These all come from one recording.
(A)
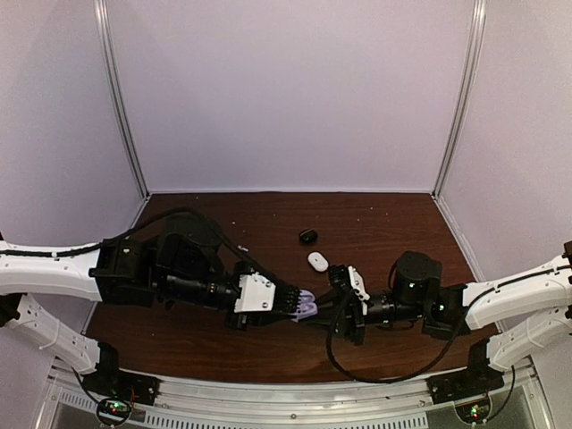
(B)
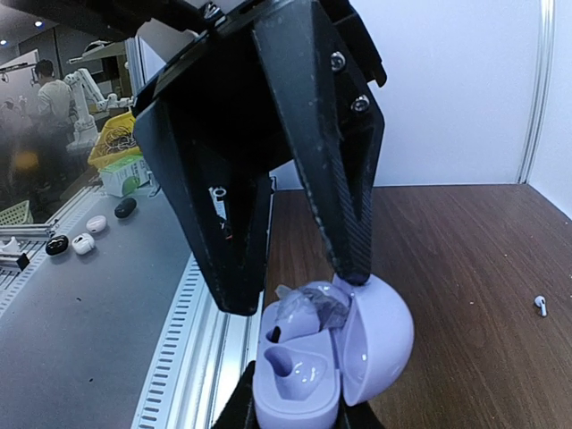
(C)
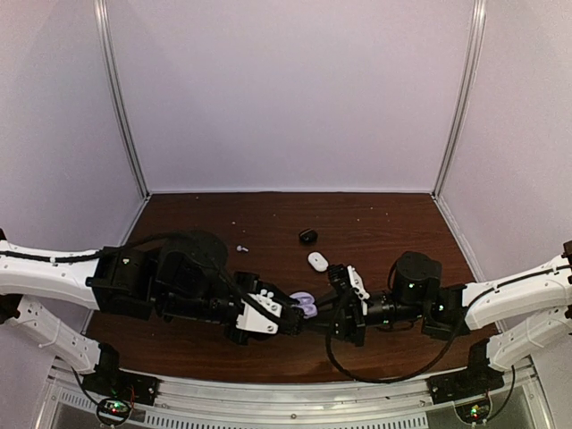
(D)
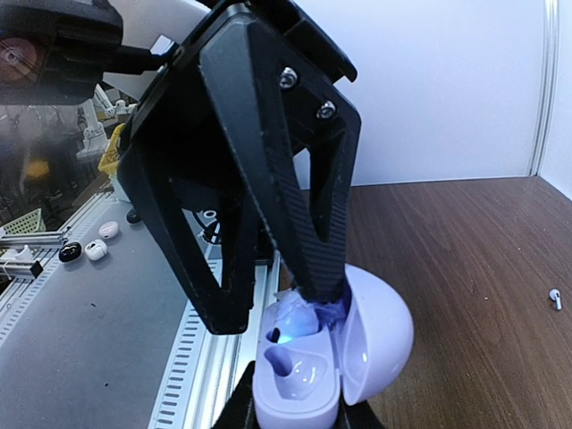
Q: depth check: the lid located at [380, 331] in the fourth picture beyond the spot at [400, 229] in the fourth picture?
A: No.
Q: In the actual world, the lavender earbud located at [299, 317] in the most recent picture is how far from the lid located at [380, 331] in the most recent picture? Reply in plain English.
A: roughly 2.5cm
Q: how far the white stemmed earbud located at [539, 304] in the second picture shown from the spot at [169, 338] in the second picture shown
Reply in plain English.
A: roughly 51.6cm
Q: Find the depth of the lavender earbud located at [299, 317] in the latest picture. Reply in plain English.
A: Approximately 7.8cm.
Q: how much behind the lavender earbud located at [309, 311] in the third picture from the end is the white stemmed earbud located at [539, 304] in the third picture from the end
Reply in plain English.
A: 24.6cm.
